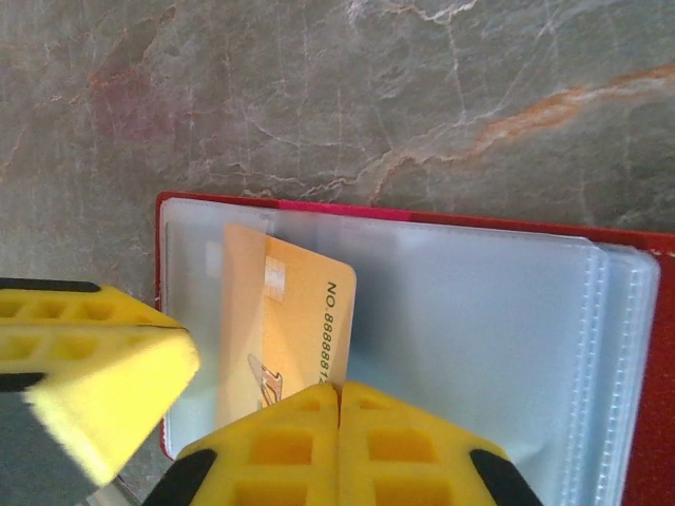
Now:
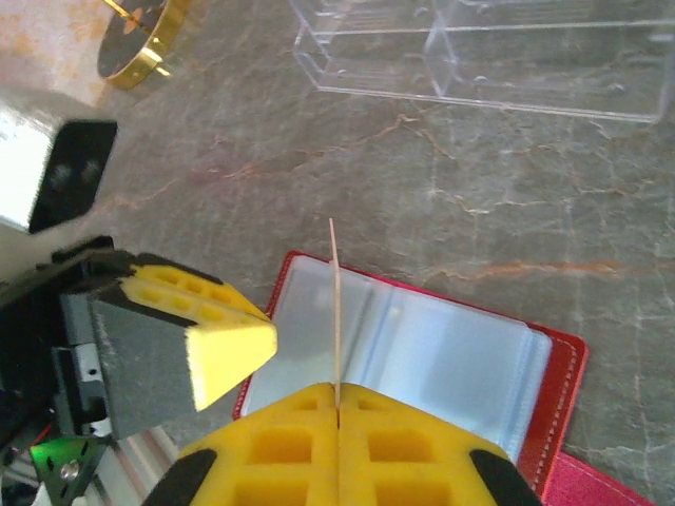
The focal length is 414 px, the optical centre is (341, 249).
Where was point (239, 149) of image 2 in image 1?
[75, 51]
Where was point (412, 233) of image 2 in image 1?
[339, 99]
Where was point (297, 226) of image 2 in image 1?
[171, 145]
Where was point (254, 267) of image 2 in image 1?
[138, 226]
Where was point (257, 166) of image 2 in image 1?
[101, 68]
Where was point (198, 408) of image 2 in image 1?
moved
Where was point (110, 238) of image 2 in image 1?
out of view
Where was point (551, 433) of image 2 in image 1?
out of view
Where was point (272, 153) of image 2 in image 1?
[113, 40]
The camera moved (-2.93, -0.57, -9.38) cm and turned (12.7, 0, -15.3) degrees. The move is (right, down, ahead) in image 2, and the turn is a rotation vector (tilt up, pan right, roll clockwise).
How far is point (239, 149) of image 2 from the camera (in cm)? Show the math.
Match in image 1: (75, 51)
Lens distortion: small
With the camera's turn undone = (75, 51) rotated by (-12.7, 0, 15.3) degrees = (144, 98)
Shift in x = 144 - 239 = -95 px
Pixels from centre = 144 - 341 = -197 px
Depth = (focal length × move right - pixels from centre × move ahead) / shift = (414 × (-2.93) - (-197) × (-9.38)) / (-95) = (-1213.02 - 1847.86) / (-95) = -3060.88 / (-95) = 32.2 cm
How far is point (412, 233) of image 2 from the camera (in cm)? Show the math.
Match in image 1: (339, 99)
Lens distortion: small
With the camera's turn undone = (339, 99) rotated by (-12.7, 0, 15.3) degrees = (365, 200)
Shift in x = 365 - 412 = -47 px
Pixels from centre = 365 - 341 = 24 px
Depth = (focal length × move right - pixels from centre × move ahead) / shift = (414 × (-2.93) - 24 × (-9.38)) / (-47) = (-1213.02 - (-225.12)) / (-47) = -987.9 / (-47) = 21.0 cm
